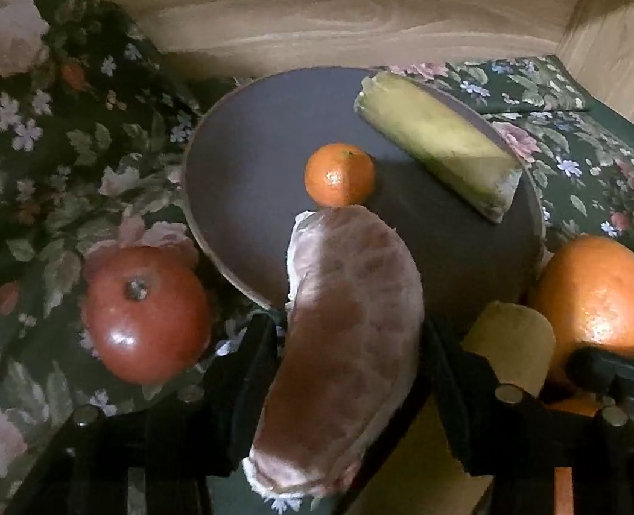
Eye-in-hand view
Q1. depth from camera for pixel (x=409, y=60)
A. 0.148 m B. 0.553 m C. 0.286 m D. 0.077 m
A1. C.

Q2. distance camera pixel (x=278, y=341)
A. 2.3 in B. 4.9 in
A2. B.

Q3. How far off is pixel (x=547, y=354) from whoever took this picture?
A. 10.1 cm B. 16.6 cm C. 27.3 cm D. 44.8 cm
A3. A.

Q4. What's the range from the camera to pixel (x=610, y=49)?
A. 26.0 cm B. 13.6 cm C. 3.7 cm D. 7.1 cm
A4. A.

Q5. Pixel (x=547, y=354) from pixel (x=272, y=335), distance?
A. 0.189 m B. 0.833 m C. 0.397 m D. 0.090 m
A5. D.

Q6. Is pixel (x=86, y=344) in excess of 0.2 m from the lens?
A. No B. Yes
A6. A.

